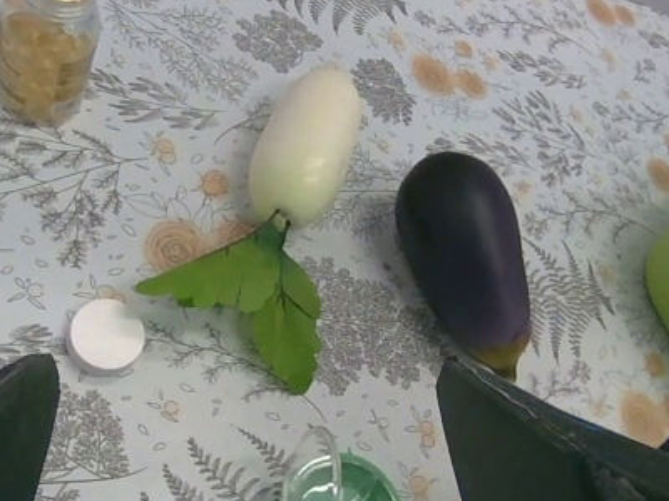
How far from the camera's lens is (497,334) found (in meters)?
0.410

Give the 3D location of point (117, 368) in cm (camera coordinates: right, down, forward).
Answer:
(-10.9, 5.9, 31.8)

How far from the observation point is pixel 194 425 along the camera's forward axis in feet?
1.104

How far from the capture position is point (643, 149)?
2.188ft

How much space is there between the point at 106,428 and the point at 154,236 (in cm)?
11.4

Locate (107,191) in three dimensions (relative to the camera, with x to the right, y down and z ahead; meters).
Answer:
(-0.131, -0.035, 0.370)

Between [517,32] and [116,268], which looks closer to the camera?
[116,268]

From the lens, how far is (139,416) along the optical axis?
1.063ft

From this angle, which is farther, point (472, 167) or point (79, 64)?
point (472, 167)

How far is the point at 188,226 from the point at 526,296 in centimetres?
21.2

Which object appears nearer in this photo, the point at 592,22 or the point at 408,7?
the point at 408,7

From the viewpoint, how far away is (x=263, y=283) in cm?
35.3

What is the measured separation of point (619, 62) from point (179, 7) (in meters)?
0.473

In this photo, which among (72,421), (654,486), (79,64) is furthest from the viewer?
(79,64)

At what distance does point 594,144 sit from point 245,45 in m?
0.339

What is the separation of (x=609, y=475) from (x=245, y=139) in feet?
1.238

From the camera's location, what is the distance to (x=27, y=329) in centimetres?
31.4

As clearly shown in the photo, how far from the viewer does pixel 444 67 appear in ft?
1.878

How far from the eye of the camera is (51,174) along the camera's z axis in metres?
0.357

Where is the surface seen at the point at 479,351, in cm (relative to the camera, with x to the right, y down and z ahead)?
(8.9, 6.3, 41.8)

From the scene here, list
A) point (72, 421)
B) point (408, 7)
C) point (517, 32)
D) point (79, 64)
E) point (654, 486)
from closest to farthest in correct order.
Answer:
point (654, 486)
point (72, 421)
point (79, 64)
point (408, 7)
point (517, 32)

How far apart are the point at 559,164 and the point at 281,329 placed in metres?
0.331

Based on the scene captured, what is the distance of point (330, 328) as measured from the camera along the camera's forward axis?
0.405 m
